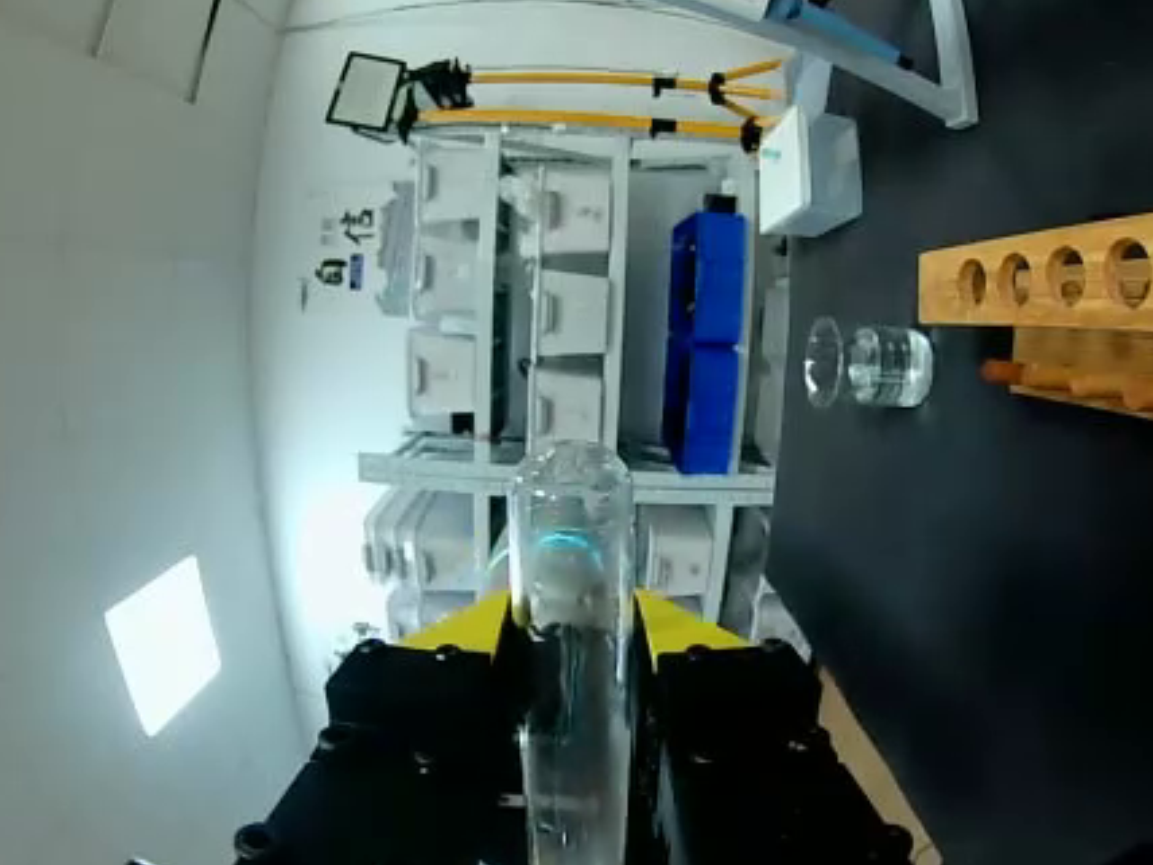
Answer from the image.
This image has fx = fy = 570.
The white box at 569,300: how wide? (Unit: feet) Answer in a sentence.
The white box at 569,300 is roughly 0.7 ft across.

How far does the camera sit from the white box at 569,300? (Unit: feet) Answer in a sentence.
The camera is separated from the white box at 569,300 by 5.7 ft.

